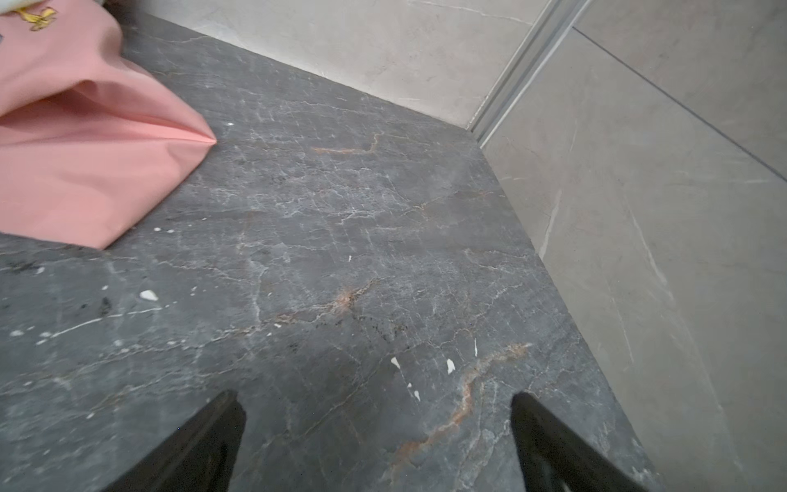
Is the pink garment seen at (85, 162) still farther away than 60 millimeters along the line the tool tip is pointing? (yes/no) yes
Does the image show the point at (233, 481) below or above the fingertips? below
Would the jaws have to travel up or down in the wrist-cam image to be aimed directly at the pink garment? up
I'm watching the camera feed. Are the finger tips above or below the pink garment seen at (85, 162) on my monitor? below
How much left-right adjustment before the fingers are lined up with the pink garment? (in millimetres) left by 176
